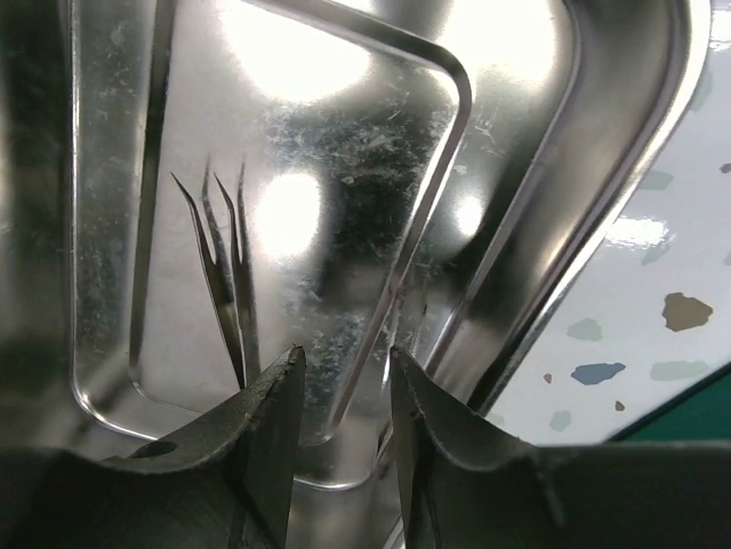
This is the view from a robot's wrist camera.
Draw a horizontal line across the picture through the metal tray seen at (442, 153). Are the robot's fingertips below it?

Yes

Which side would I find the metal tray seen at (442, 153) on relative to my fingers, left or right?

Right

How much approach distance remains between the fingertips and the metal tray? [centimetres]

4.0 centimetres

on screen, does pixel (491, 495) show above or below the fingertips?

Below

